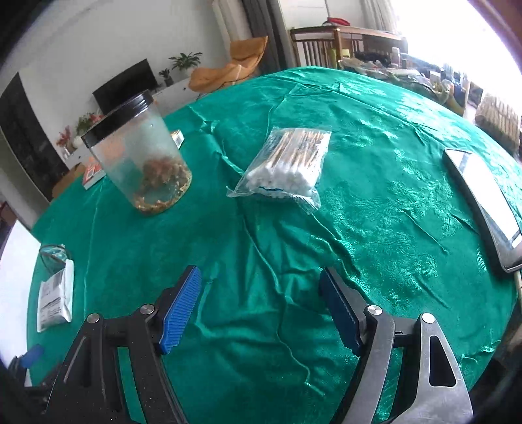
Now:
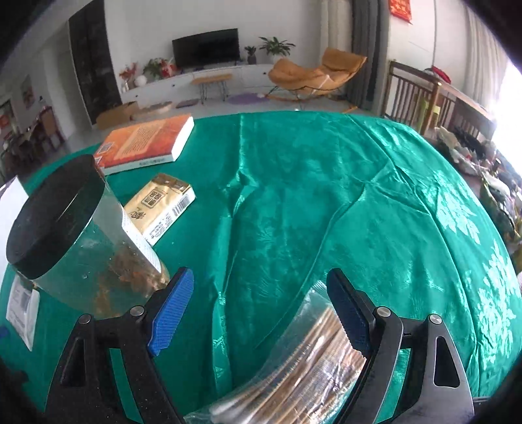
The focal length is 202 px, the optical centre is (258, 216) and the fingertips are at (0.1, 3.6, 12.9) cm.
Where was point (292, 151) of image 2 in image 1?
[232, 103]
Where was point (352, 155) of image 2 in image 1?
[271, 90]
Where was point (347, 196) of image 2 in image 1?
[274, 103]
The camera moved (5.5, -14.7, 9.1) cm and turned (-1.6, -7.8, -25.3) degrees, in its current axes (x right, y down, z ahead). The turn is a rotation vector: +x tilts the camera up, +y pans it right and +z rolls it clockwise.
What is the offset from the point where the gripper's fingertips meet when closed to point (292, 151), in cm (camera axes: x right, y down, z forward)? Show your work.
In image 1: (232, 103)
Lens distortion: too large to triangulate
Estimated depth: about 28.0 cm
Right of the camera: about 5.0 cm
Down from the camera: about -9.3 cm
From the fingertips = (right, down, depth) - fingertips = (5.0, -9.3, 28.0) - (0.1, 3.6, 12.9) = (4.9, -12.9, 15.1) cm
Between the fingers? no
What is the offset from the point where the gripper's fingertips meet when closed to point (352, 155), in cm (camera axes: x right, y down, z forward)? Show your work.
In image 1: (271, 90)
Lens distortion: too large to triangulate
Estimated depth: about 27.1 cm
Right of the camera: about 14.2 cm
Down from the camera: about -9.1 cm
From the fingertips = (right, down, depth) - fingertips = (14.2, -9.1, 27.1) - (0.1, 3.6, 12.9) = (14.1, -12.7, 14.2) cm
Between the fingers? no
